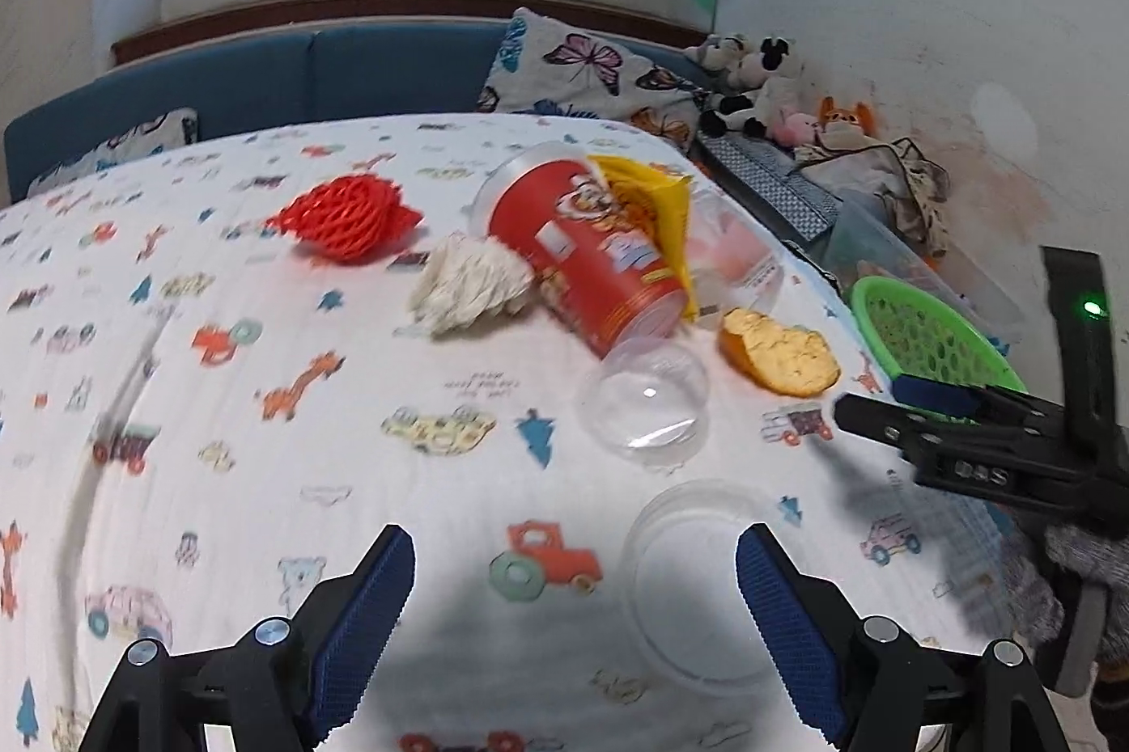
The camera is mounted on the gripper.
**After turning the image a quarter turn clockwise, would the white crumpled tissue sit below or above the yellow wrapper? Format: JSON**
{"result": "above"}

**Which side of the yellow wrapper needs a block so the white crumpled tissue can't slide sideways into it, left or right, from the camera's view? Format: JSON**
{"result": "left"}

